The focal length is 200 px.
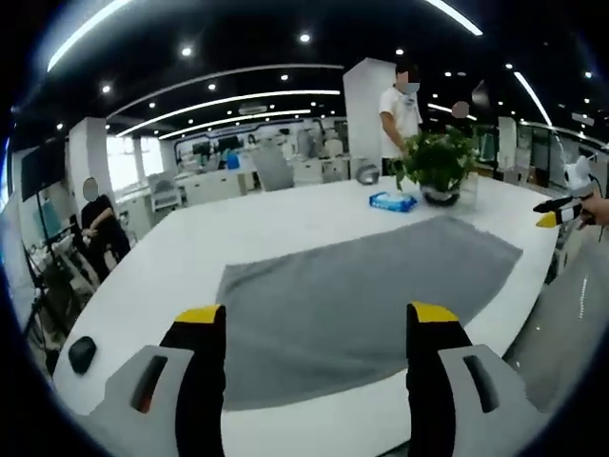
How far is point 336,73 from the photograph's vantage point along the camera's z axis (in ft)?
12.79

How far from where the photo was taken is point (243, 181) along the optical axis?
2.76 meters

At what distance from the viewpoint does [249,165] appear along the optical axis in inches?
119.41

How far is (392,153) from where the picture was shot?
1566 millimetres

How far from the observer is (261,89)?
4.23 meters

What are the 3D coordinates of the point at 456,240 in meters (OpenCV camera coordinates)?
(0.386, 0.050, 0.440)

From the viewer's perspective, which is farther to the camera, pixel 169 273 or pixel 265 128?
pixel 265 128

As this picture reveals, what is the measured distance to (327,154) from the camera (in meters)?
3.41

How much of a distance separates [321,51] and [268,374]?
4277 millimetres

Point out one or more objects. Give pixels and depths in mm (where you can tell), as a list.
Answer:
- grey towel (362,290): 331 mm
- black mouse (82,353)
- white table (247,233): 606 mm
- standing person (398,109): 1418 mm
- seated person (100,224)

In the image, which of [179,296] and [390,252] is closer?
[179,296]

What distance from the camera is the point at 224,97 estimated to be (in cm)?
407.3

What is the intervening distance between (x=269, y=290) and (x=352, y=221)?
14.51 inches

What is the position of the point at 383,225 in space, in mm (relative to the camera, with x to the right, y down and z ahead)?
(217, 10, 584)

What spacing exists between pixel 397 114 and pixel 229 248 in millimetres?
1647

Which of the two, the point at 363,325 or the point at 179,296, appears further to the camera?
the point at 179,296

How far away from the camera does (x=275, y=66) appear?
9.943 feet

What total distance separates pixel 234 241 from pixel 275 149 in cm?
152.4
